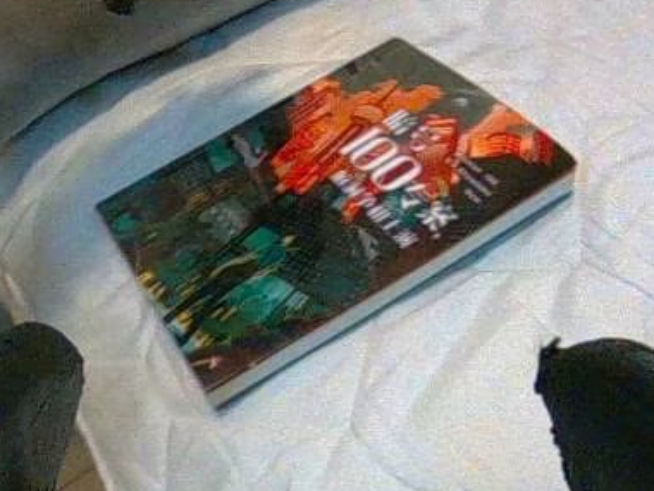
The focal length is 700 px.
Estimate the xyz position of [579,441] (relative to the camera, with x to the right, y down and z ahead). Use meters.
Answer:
(0.034, 0.027, 0.095)

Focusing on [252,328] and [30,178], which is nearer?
[252,328]

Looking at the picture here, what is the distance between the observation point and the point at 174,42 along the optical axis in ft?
1.463

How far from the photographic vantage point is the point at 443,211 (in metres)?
0.325

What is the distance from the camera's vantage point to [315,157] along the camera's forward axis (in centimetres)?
36.4

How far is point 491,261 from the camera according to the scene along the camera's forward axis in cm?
32.1

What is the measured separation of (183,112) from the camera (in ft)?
1.357

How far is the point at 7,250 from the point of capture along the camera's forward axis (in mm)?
421

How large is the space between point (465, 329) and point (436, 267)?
0.103 feet

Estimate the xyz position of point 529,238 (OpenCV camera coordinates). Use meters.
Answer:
(0.091, -0.002, 0.326)

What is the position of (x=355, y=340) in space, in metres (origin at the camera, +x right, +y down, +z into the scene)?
(0.012, 0.042, 0.304)

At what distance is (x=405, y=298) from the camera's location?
31.4 centimetres

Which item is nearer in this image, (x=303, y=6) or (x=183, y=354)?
(x=183, y=354)

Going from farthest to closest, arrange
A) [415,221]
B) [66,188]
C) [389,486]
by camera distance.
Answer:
[66,188] → [415,221] → [389,486]

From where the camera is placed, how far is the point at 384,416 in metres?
0.280

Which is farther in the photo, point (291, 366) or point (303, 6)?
point (303, 6)

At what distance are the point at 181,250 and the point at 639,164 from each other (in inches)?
8.80

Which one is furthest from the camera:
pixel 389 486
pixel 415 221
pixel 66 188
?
pixel 66 188

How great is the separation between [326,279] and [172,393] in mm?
89

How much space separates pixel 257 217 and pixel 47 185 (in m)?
0.156

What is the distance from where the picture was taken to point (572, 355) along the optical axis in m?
0.099

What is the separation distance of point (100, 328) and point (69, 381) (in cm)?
27.8

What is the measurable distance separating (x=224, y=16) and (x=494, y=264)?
0.821 ft
